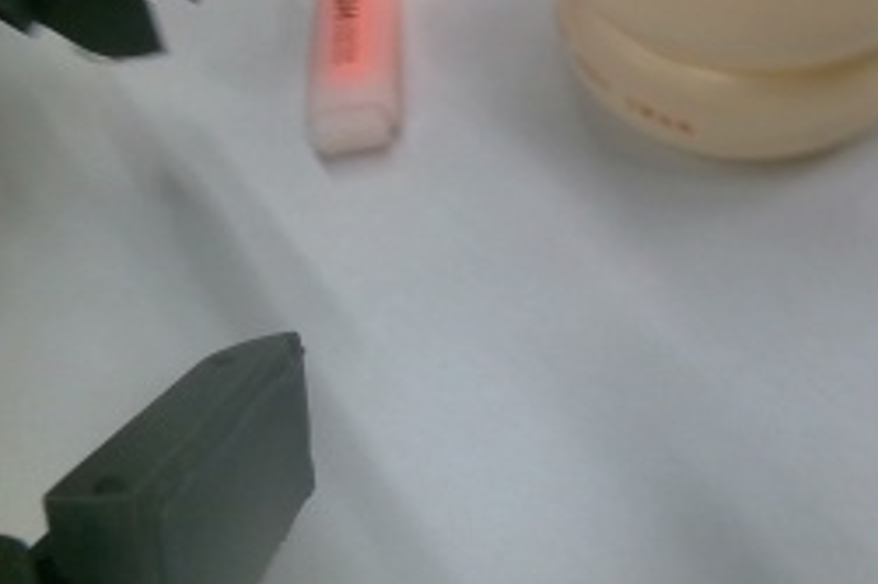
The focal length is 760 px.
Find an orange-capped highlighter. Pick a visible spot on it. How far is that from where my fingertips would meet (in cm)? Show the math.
Where the fingertips would meet: at (604, 379), depth ≈ 11.2 cm
Orange-capped highlighter: at (358, 15), depth ≈ 21.6 cm
Forward = object depth - fingertip depth = 21.6 - 11.2 = 10.4 cm
Right of the fingertips ≈ -6.1 cm
Down from the fingertips ≈ -9.6 cm
Distance = sqrt(forward^2 + right^2 + down^2) = sqrt(10.4^2 + (-6.1)^2 + (-9.6)^2) = 15.4 cm
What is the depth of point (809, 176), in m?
0.192
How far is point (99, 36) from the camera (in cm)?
14.2
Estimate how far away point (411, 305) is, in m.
0.191
